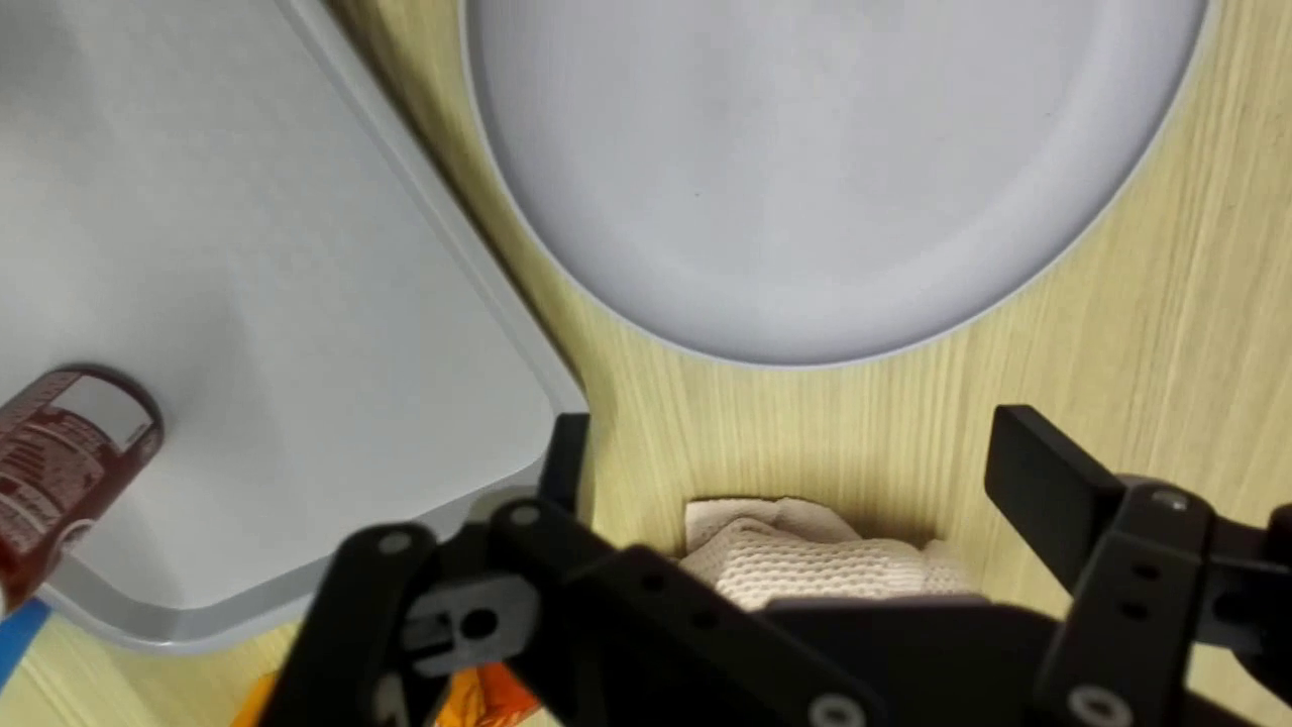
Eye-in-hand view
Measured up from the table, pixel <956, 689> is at 246 mm.
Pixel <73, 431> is 46 mm above the table.
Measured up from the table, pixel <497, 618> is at 222 mm.
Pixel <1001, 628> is 237 mm above the table.
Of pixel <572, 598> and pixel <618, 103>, pixel <618, 103> is lower.
